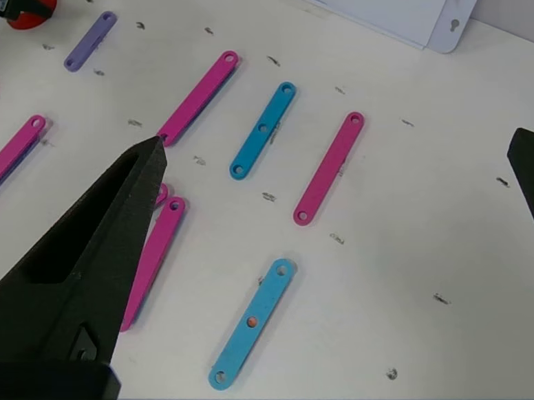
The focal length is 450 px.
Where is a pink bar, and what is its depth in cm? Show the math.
Pixel: (349, 130)
Opposite edges: (298, 224), (360, 113)
Size in the image = sqrt((360 - 298)^2 + (224 - 113)^2) = 127 px
Real size: about 13.0 cm
Depth = focal length * real size / size in the image = 450 * 13.0 / 127 = 46.1 cm
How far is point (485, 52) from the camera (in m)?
0.477
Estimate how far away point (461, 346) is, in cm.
37.2
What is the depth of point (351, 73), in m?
0.481
